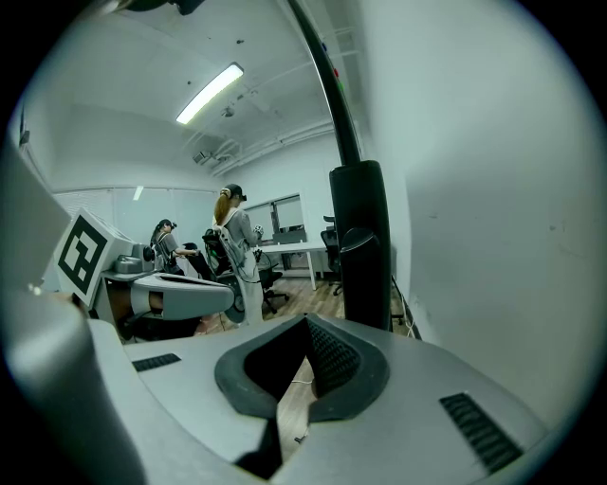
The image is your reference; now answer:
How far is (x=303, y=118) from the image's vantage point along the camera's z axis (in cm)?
259.2

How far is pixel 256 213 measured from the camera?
3.50 m

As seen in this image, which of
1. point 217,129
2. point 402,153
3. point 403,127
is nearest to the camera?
point 403,127

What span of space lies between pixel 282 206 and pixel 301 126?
176.0 cm

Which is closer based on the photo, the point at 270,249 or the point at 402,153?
the point at 402,153

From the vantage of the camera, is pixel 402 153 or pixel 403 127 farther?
pixel 402 153

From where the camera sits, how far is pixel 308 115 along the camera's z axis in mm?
2510

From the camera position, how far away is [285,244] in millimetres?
3036

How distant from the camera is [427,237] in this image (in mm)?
866

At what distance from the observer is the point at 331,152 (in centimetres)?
258.1

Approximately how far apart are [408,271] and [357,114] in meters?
3.10

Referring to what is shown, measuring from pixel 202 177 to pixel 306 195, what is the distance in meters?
2.76

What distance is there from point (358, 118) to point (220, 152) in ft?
10.58

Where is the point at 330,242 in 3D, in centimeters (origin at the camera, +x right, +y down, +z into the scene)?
(35.9, 0.0, 198.5)

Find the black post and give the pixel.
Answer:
(359,246)

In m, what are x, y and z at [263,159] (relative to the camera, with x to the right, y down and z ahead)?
(-1.004, -1.989, 3.098)

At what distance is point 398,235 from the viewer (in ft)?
5.47

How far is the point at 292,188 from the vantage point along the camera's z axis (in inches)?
116.59
